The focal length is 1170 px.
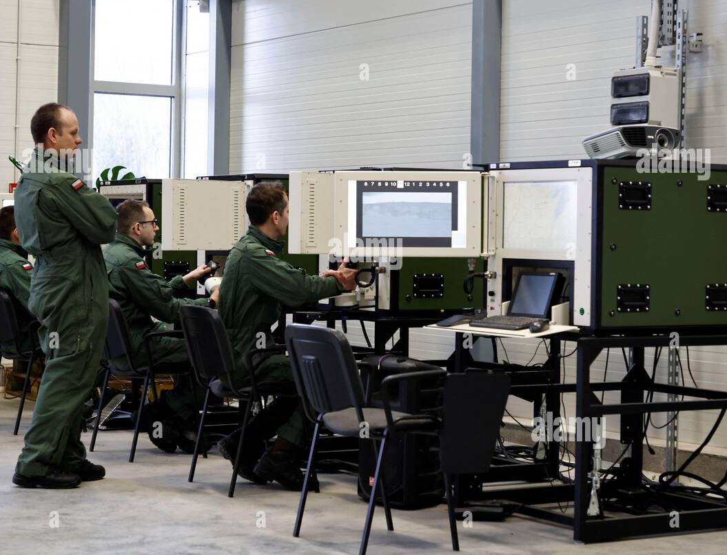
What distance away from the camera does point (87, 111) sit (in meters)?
9.28

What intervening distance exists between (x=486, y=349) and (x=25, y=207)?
3.12m

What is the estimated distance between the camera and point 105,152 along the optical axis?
386 inches

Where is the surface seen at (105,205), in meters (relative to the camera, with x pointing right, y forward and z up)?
(-1.12, 5.09, 0.31)

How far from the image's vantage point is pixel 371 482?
4.90 meters

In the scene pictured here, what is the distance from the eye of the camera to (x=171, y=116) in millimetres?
10127

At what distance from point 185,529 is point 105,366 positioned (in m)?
2.01

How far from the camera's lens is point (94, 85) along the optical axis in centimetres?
968

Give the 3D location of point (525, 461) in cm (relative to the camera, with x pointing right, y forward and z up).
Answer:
(75, 541, -85)

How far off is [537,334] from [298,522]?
1.14 m

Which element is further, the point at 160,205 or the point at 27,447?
the point at 160,205

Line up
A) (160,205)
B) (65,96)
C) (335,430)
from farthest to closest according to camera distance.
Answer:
(65,96), (160,205), (335,430)

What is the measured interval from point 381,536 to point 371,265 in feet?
5.22

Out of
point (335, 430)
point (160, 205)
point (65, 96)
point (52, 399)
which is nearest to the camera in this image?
point (335, 430)

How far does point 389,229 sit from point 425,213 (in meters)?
0.19

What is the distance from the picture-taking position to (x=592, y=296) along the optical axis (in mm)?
4448

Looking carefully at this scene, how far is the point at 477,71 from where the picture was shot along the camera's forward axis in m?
7.23

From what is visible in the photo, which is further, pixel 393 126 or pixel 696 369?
pixel 393 126

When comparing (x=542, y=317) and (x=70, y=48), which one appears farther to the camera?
(x=70, y=48)

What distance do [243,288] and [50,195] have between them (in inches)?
37.5

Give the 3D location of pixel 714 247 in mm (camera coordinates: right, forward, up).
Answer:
(1423, 4749, 122)

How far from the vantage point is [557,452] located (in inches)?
209

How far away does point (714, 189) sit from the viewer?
4.74 metres
